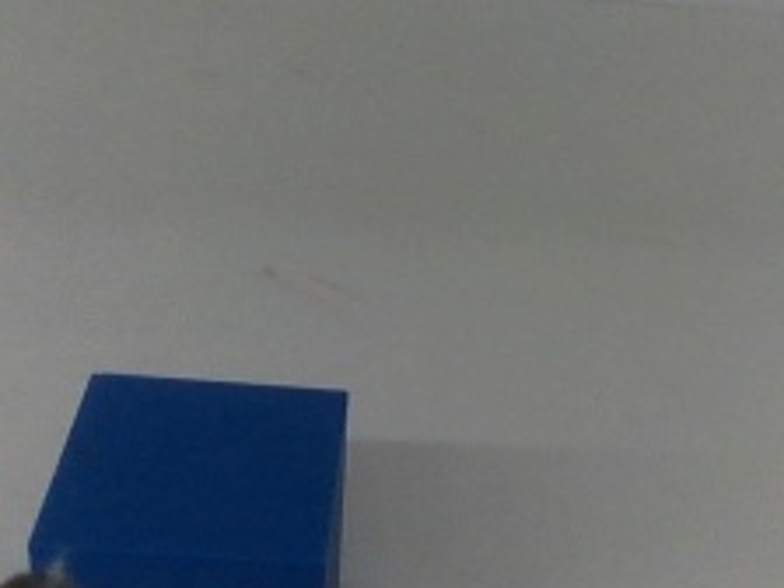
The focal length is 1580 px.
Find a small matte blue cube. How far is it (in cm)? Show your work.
Pixel: (190, 519)
Opposite edges: (32, 557), (332, 576)
Span in pixels = √((332 - 32)² + (576 - 557)²) = 301 px
Physical span ≈ 5.1 cm
Distance = focal length · physical span / span in pixels = 1580 · 5.1 / 301 = 26.8 cm
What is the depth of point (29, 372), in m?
0.396
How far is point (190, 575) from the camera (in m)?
0.269
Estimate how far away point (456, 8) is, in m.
0.639
